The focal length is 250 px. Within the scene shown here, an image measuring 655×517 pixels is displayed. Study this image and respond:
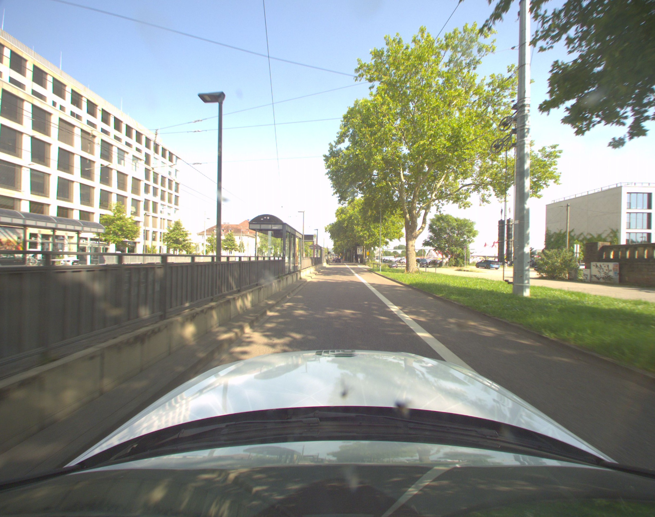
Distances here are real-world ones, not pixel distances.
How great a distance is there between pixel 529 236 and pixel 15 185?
154ft

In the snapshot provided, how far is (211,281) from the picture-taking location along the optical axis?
4.94m

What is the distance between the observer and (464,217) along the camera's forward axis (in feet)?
136

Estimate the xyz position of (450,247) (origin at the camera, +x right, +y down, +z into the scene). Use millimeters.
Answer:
(19315, -1522, 39990)

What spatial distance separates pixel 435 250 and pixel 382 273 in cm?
2849

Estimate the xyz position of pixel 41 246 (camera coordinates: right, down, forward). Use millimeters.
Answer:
(-17254, -637, 14565)

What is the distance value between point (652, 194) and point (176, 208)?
338 feet

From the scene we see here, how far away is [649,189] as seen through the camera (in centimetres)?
4069

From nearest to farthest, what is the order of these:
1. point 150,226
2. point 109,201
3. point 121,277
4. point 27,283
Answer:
1. point 27,283
2. point 121,277
3. point 109,201
4. point 150,226

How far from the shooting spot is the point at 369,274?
68.9 feet

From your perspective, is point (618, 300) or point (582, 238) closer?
point (618, 300)

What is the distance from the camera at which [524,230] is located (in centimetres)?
883

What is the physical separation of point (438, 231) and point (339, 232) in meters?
25.9

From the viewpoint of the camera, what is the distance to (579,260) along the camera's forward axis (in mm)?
16022

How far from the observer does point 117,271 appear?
579 inches

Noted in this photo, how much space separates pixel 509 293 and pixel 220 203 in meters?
9.35

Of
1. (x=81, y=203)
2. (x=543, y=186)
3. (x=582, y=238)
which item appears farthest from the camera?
(x=582, y=238)

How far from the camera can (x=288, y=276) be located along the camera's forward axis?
12.1 meters

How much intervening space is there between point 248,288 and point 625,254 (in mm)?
19698

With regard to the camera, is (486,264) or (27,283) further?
(486,264)

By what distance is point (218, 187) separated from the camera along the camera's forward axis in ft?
18.5

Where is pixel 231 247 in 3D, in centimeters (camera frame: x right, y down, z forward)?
(-2719, -270, 6631)

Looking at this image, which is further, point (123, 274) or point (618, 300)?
point (123, 274)
